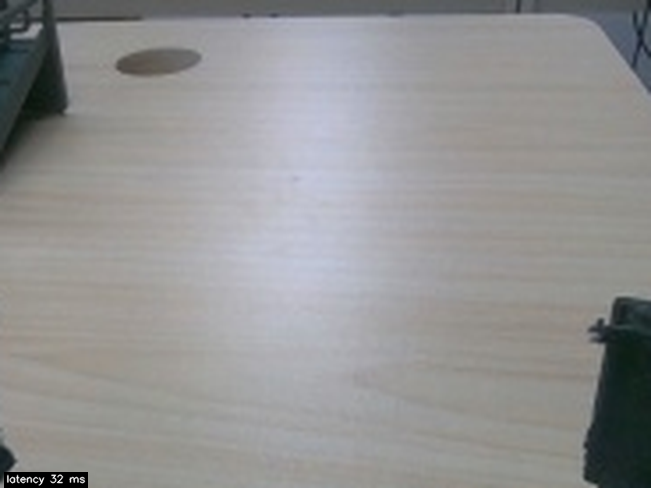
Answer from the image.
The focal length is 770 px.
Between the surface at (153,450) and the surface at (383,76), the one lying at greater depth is the surface at (383,76).
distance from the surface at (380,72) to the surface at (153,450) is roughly 283 mm
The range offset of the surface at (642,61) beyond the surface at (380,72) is 1224 mm.
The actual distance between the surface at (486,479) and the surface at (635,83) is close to 277 mm.
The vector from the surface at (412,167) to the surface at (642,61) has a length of 1484 mm.
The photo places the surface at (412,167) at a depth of 323 mm.
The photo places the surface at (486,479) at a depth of 185 mm.
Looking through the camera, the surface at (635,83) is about 401 mm away.
